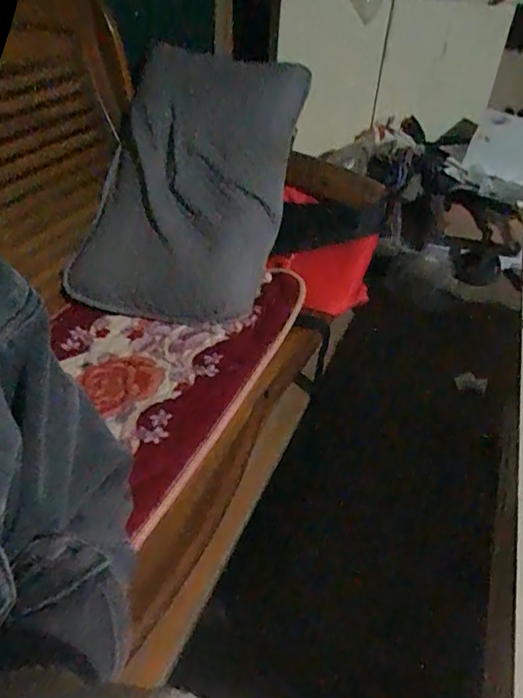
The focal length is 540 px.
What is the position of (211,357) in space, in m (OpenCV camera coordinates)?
(-0.088, 0.016, 0.947)

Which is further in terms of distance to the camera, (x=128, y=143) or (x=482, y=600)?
(x=128, y=143)

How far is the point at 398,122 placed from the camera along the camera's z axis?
1701mm

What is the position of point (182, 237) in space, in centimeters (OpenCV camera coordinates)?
(-15.7, -22.4, 108.1)

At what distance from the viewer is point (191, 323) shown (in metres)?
1.027

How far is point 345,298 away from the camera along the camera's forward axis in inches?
46.10

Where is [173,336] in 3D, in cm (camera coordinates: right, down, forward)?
(-16.7, -2.4, 102.9)

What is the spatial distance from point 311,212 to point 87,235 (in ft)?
1.544

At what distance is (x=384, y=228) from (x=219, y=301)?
2.847 ft

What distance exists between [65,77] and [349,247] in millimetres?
700

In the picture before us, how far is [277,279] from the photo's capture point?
42.09 inches

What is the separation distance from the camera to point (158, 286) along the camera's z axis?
3.500ft

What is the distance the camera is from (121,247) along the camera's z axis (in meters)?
1.100

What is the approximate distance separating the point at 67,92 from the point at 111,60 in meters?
0.116

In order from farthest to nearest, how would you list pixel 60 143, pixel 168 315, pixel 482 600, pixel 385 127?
pixel 385 127, pixel 60 143, pixel 168 315, pixel 482 600

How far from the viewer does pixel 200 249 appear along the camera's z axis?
107.6cm

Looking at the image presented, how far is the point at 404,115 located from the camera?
5.497ft

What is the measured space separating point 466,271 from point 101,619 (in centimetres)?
193.5

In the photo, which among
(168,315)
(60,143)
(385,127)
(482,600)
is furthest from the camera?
(385,127)

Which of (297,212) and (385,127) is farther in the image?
(385,127)

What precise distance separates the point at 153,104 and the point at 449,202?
94.6cm

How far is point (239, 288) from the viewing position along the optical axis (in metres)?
1.070

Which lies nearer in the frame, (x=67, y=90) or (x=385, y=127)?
(x=67, y=90)
